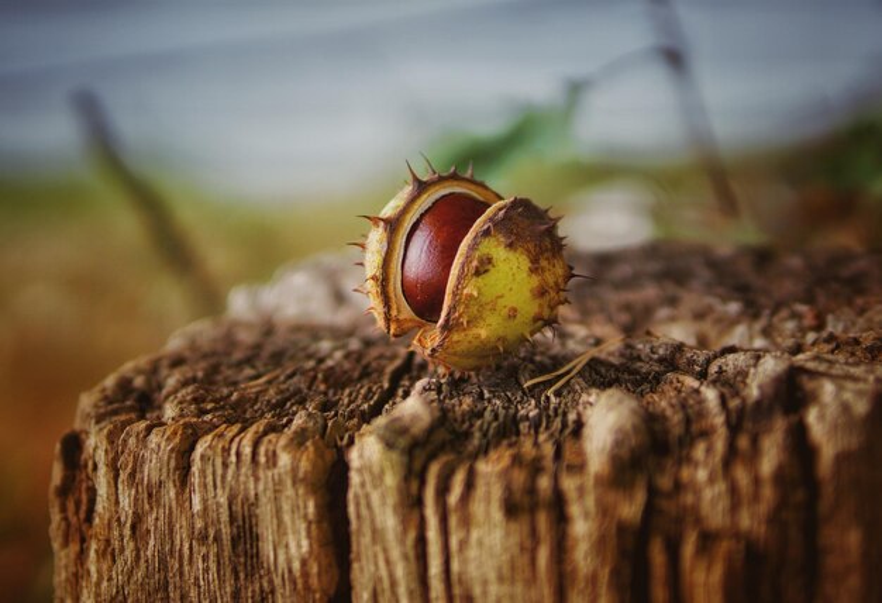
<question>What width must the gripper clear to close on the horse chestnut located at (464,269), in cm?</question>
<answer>The horse chestnut located at (464,269): about 5.0 cm.</answer>
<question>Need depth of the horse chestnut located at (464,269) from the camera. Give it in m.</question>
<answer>Around 0.217 m.</answer>
